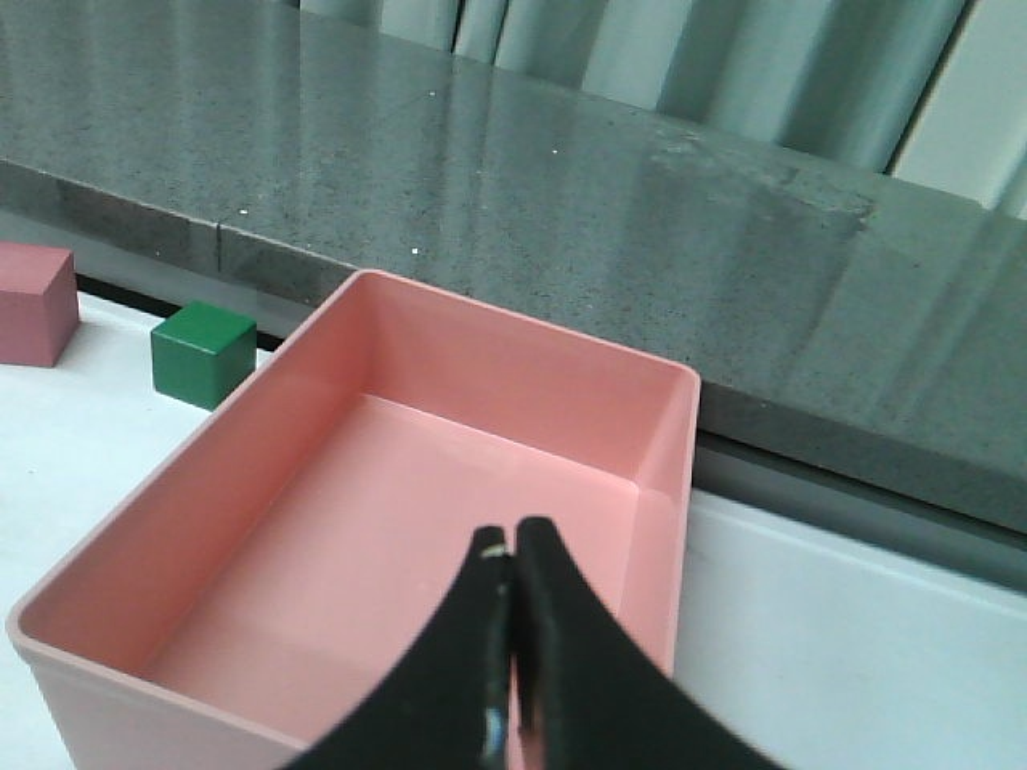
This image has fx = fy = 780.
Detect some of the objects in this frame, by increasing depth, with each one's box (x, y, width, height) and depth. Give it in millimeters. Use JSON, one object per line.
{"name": "pink plastic bin", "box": [8, 271, 692, 499], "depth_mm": 409}
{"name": "green block", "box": [151, 302, 106, 107], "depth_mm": 507}
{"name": "pink block", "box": [0, 242, 79, 125], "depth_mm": 512}

